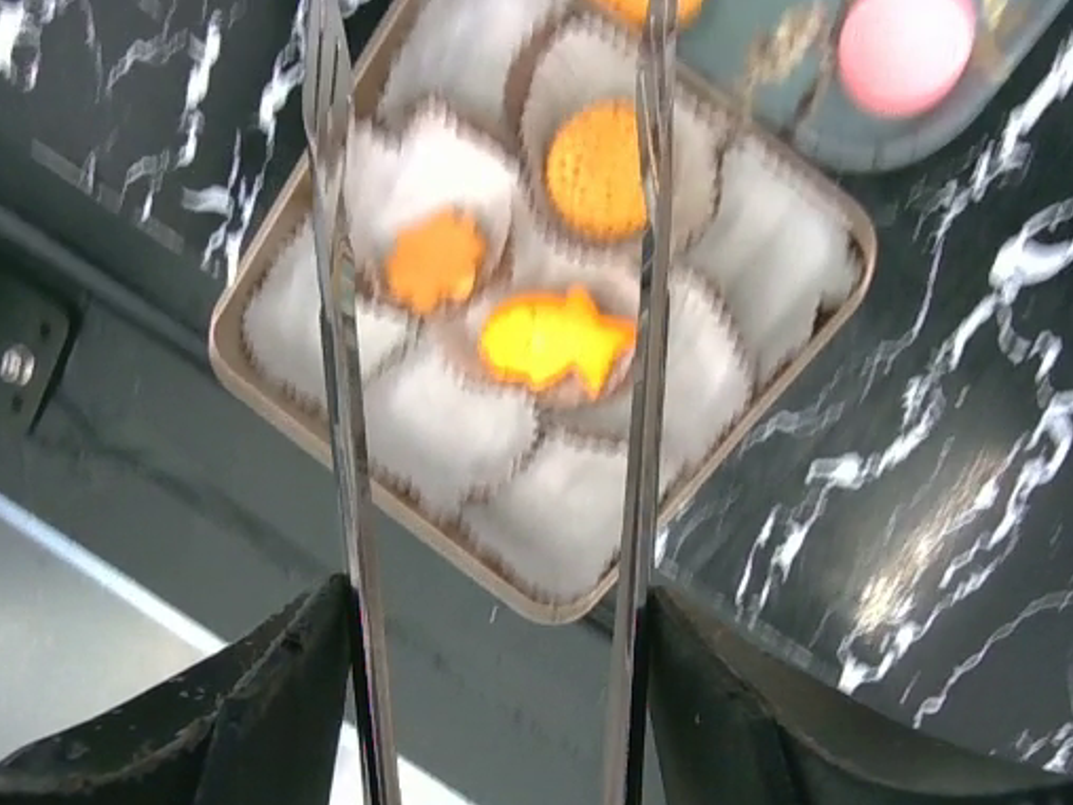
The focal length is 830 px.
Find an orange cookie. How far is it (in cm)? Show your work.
Pixel: (594, 186)
Opposite edges: (585, 110), (601, 240)
Span in the image = √((601 − 585)² + (240 − 110)²) = 131 px
Actual span ≈ 4.8 cm
Distance from the camera = focal length × actual span / span in the image = 830 × 4.8 / 131 = 30.4 cm
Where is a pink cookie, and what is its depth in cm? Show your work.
Pixel: (909, 30)
Opposite edges: (839, 47), (972, 47)
Span in the image = 972 − 839 = 133 px
Actual span ≈ 4.5 cm
Distance from the camera = focal length × actual span / span in the image = 830 × 4.5 / 133 = 28.1 cm
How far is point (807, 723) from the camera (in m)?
0.084
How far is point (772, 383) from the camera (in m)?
0.306
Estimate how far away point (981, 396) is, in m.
0.327
